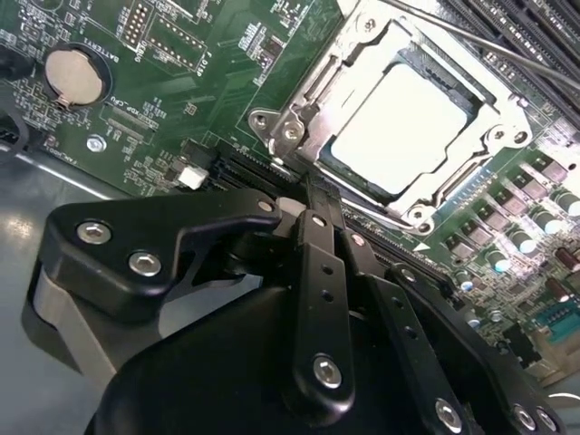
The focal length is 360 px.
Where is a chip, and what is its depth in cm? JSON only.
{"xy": [405, 130], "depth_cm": 14.2}
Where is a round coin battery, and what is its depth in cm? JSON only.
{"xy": [75, 74], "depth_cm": 13.2}
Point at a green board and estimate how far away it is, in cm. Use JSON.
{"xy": [182, 82], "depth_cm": 13.9}
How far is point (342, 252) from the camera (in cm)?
12.3
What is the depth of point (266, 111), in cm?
14.5
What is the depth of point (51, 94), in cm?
13.9
